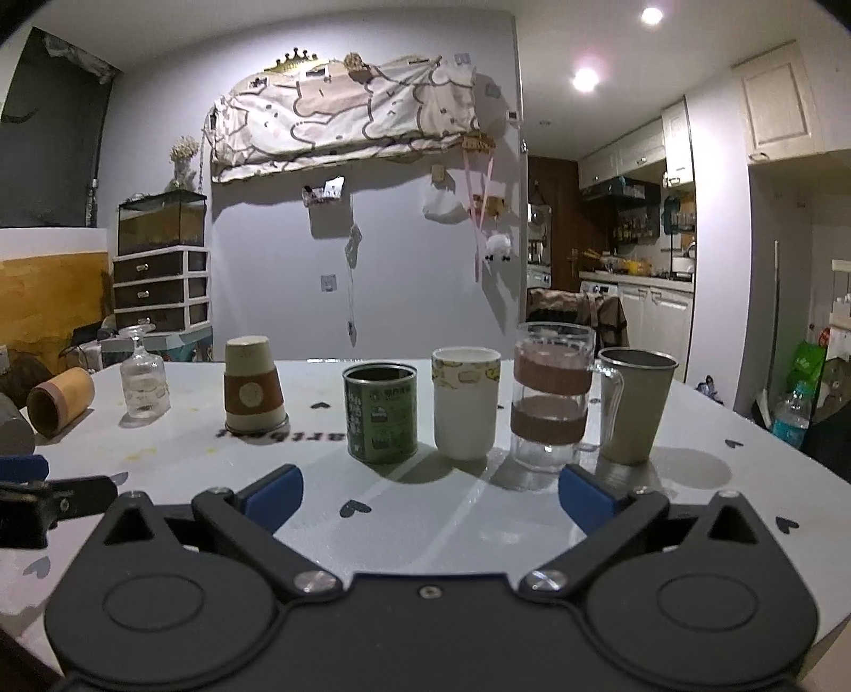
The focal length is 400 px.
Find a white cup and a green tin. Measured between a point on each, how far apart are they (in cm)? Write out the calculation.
White cup: pixel (466, 409), depth ≈ 34.9 cm
Green tin: pixel (380, 416), depth ≈ 35.3 cm
Difference in the image plane ≈ 7.7 cm
Depth difference = 35.3 - 34.9 = 0.4 cm
Distance = √(difference in the image plane² + depth difference²) = √(7.7² + 0.4²) = 7.7 cm
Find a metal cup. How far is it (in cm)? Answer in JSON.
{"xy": [635, 406], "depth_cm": 31.9}
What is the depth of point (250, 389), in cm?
41.1
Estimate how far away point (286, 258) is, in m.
1.25
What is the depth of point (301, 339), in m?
1.32
